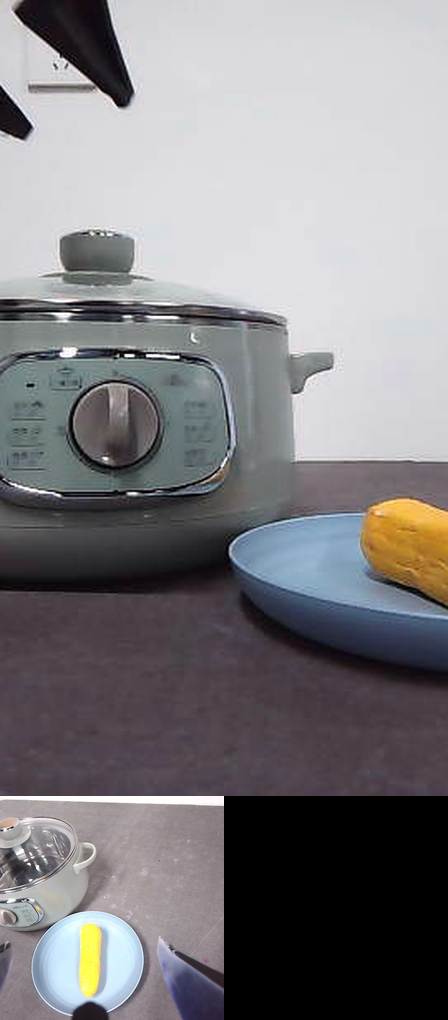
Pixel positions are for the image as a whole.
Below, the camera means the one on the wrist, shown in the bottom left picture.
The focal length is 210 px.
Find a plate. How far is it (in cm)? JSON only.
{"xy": [120, 959], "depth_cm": 37.8}
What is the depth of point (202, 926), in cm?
39.7
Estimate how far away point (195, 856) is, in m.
0.515
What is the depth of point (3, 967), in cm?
11.5
